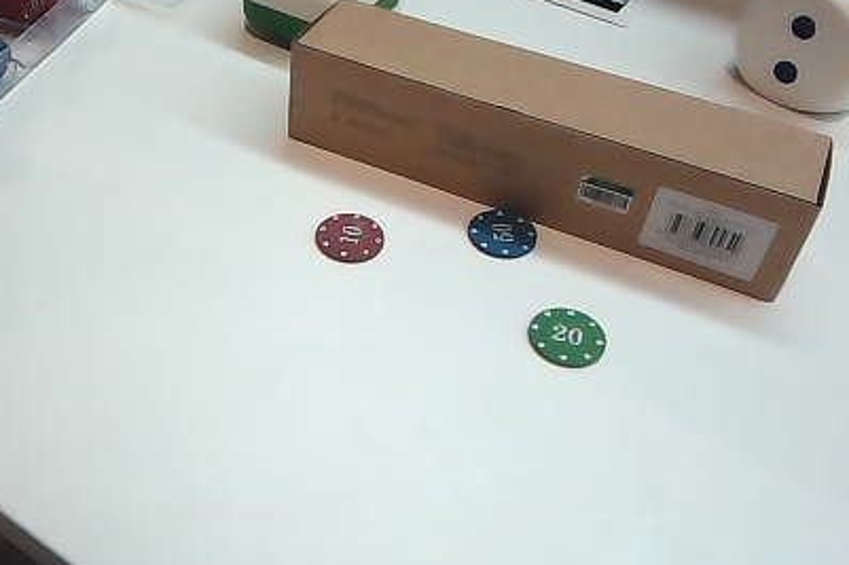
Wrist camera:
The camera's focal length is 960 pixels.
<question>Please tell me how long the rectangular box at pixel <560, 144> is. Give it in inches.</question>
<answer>Estimated 11.5 inches.</answer>
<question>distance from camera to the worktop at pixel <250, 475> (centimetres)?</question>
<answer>The depth is 42.8 centimetres.</answer>
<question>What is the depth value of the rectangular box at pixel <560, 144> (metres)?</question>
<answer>Roughly 0.515 metres from the viewpoint.</answer>
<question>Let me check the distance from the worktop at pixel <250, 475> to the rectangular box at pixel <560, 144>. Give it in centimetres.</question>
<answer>Best guess: 24.2 centimetres.</answer>
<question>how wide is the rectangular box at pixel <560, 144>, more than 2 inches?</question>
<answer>yes</answer>
